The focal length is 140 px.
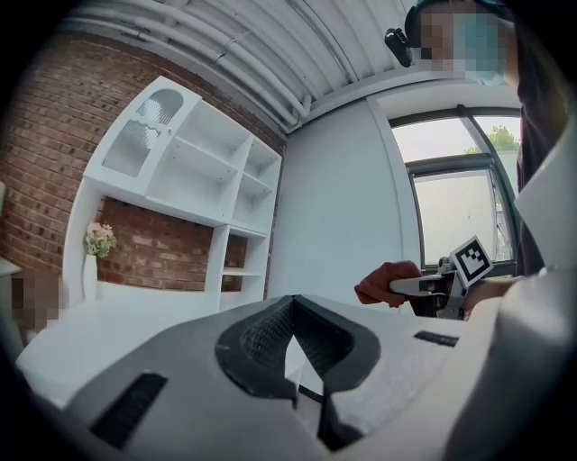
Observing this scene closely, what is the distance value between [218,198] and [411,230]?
1.21 meters

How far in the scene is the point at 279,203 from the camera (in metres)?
1.43

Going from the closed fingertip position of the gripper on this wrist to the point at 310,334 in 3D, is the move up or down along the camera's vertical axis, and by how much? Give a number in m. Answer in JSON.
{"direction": "down", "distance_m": 0.020}

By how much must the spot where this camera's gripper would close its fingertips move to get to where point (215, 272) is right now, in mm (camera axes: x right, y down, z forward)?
(-421, 183, 565)

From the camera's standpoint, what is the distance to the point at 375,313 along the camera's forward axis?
2.72 inches

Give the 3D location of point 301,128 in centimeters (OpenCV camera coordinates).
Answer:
(14.7, -133.0, 154.6)

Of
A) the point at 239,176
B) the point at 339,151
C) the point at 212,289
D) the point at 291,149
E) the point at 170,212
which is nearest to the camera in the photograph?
the point at 170,212

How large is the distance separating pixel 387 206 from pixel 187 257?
1.33 metres

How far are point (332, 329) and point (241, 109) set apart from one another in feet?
5.75

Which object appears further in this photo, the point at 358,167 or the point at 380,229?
the point at 358,167

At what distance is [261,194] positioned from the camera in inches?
41.00

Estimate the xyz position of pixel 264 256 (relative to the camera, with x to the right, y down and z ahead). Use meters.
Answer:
(-0.166, 0.173, 0.860)

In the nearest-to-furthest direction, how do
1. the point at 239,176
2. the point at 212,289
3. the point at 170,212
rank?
the point at 170,212
the point at 212,289
the point at 239,176

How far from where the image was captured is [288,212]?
51.40 inches

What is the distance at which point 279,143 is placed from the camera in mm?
1547

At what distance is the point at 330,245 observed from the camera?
961 mm

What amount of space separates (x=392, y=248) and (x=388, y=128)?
958mm

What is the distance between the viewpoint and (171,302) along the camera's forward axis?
583mm

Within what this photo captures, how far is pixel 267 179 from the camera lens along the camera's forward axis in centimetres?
104.9

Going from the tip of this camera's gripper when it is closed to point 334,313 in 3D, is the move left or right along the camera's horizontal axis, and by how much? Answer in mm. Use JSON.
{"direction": "right", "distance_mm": 20}

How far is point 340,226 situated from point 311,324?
0.93 m

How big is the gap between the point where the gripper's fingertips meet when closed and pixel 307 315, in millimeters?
26

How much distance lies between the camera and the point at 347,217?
0.92 meters

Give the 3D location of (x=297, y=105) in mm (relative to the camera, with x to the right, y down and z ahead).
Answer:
(75, -1222, 1070)

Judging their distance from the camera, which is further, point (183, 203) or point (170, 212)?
point (183, 203)

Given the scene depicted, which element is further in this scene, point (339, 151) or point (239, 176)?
point (339, 151)

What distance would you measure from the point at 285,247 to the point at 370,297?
3.285 feet
